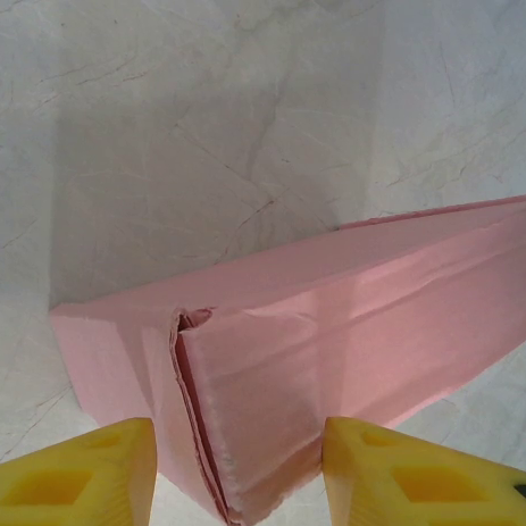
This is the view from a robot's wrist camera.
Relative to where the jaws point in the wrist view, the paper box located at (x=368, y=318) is 20 millimetres up.
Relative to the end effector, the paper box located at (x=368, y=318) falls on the right.
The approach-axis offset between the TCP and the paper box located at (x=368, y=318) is 16 millimetres.
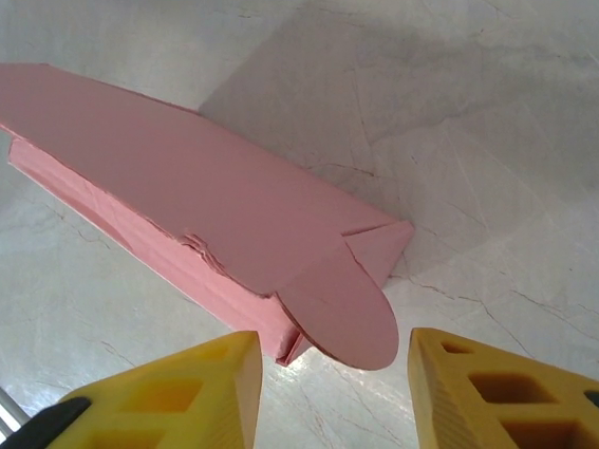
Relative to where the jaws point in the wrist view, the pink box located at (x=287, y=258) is 15 millimetres up.
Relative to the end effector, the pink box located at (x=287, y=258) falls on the left.
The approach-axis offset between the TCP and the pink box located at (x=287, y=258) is 15 millimetres.
